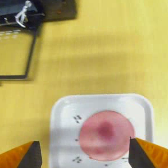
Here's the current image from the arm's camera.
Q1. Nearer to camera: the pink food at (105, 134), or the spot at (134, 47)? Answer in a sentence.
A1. In the comparison between the pink food at (105, 134) and the spot at (134, 47), the closer to the camera is the pink food at (105, 134).

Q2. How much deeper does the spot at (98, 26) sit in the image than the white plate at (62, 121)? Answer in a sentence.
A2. From the viewpoint, the spot at (98, 26) is farther than the white plate at (62, 121) by approximately 5.1 centimetres.

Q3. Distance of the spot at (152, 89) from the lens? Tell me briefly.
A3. The spot at (152, 89) is at a depth of 27.7 centimetres.

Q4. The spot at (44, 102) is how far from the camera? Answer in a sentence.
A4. The range from the camera to the spot at (44, 102) is 30.2 centimetres.

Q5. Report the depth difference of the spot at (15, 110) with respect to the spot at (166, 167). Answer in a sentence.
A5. Relative to the camera, the spot at (15, 110) is deeper than the spot at (166, 167) by 21.0 centimetres.

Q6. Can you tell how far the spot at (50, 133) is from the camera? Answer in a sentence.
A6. From the lens, the spot at (50, 133) is about 27.8 centimetres away.

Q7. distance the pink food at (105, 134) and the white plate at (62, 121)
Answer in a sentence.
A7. Taking depth into account, the pink food at (105, 134) and the white plate at (62, 121) are 7.1 centimetres apart.

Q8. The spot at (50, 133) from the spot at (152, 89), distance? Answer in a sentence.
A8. As the crow flies, the spot at (50, 133) to the spot at (152, 89) is 17.8 centimetres.

